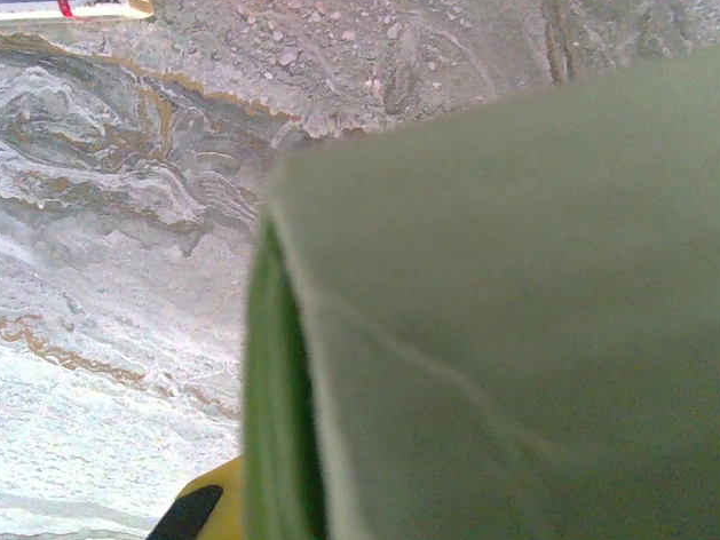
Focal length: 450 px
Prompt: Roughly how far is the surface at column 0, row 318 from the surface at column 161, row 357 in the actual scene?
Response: about 2.6 inches

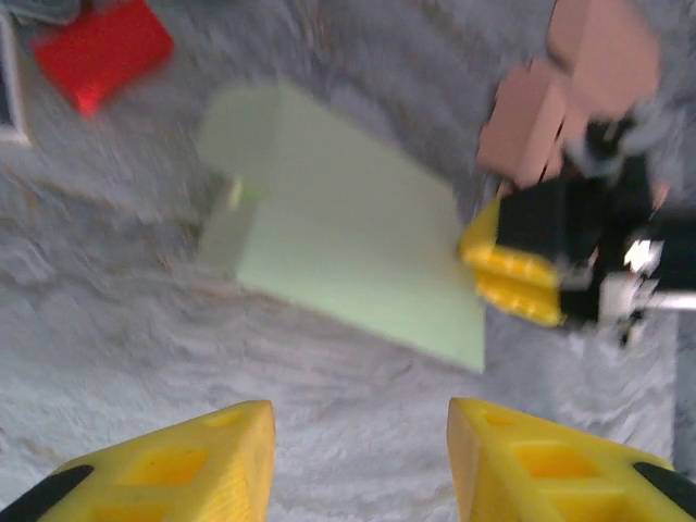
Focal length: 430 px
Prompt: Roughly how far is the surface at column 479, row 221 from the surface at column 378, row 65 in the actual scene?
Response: about 6.3 inches

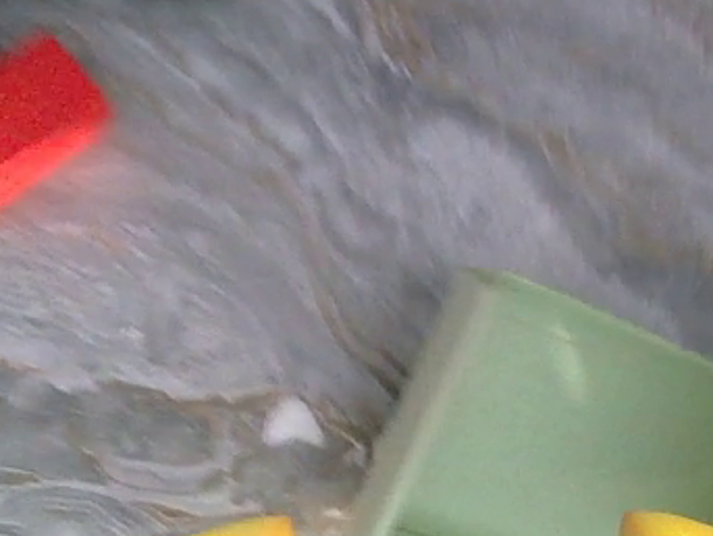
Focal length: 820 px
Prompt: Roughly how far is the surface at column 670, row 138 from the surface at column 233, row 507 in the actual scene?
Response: about 9.3 inches

